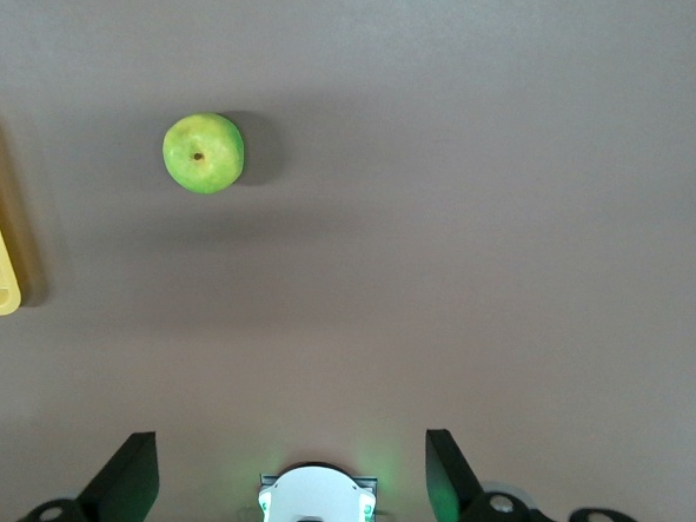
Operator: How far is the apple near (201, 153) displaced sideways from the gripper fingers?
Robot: That's 10.3 cm to the left.
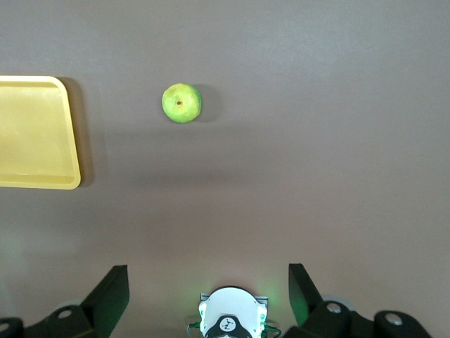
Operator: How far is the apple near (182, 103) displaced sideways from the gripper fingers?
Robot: That's 7.2 cm to the left.
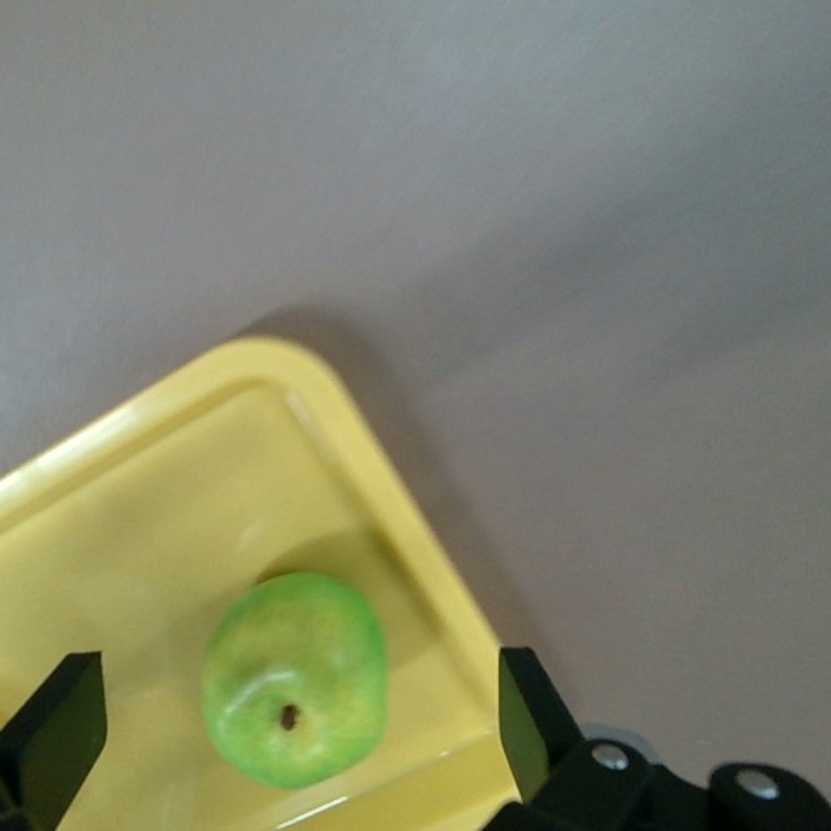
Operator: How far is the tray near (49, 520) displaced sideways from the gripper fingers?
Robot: That's 12.3 cm to the left.
